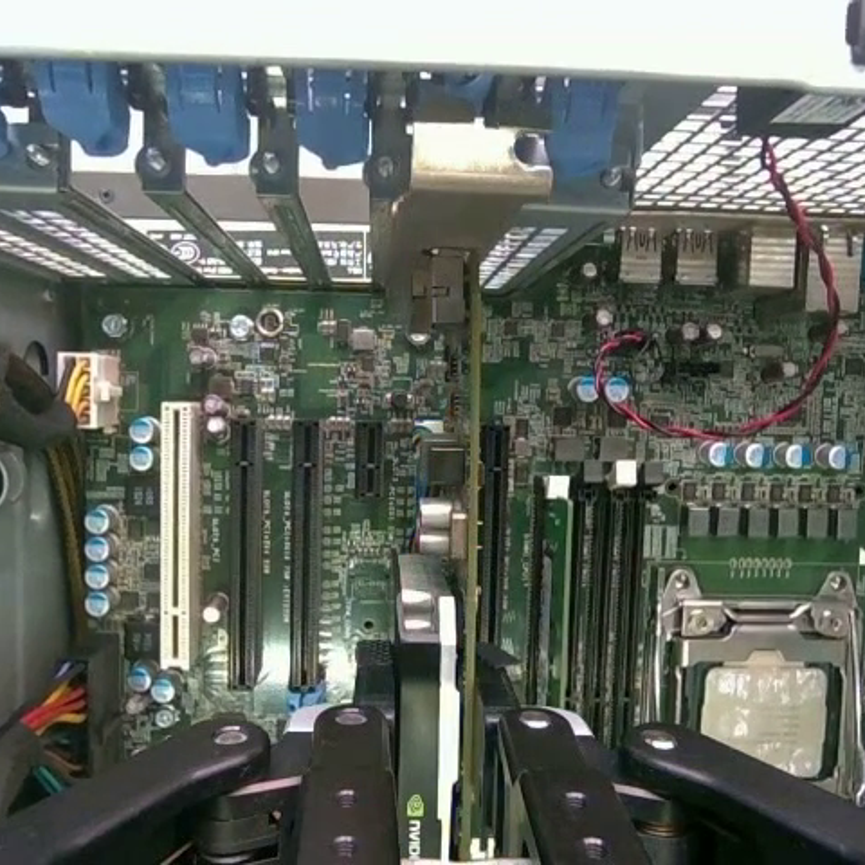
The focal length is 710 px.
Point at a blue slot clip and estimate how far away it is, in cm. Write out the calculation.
Location: (209, 110)
Edges: (168, 116), (245, 111)
Size in the image = sqrt((245 - 168)**2 + (116 - 111)**2) = 77 px
Real size ~ 1.2 cm
Distance from the camera = focal length * real size / size in the image = 710 * 1.2 / 77 = 11.1 cm
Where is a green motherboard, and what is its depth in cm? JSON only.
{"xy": [363, 361], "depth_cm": 23.7}
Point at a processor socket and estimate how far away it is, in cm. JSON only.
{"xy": [759, 687], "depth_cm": 23.9}
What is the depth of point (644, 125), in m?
0.137
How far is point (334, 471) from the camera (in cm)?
23.8
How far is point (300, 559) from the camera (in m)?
0.239
